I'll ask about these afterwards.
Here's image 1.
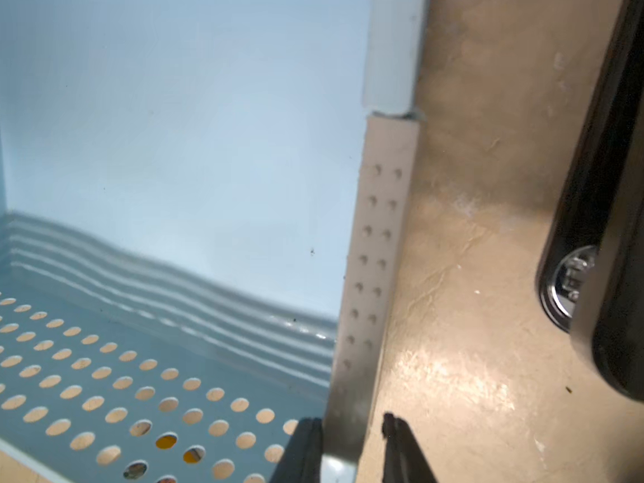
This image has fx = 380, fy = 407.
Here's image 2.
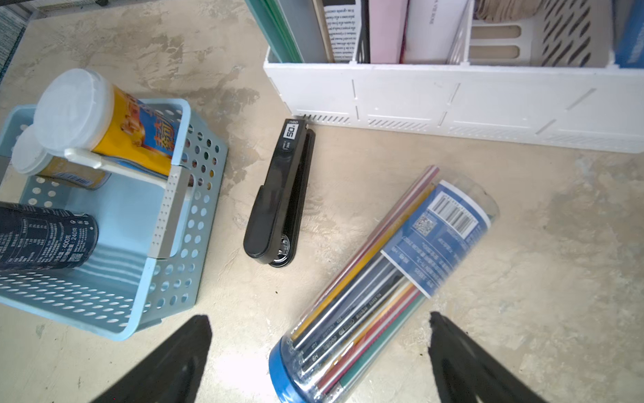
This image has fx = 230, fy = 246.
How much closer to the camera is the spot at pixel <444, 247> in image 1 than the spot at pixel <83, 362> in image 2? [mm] 132
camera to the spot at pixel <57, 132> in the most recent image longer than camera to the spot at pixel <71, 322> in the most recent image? no
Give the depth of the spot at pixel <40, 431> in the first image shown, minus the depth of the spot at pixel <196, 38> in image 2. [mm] -209
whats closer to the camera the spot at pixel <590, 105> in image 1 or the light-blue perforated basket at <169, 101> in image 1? spot at pixel <590, 105> in image 1
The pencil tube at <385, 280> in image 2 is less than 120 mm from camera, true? no
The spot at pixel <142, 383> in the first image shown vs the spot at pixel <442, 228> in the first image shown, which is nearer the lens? spot at pixel <442, 228> in the first image shown
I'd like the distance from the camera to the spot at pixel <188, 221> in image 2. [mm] 244
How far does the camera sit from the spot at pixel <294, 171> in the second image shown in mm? 244
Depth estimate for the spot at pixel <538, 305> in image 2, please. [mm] 201
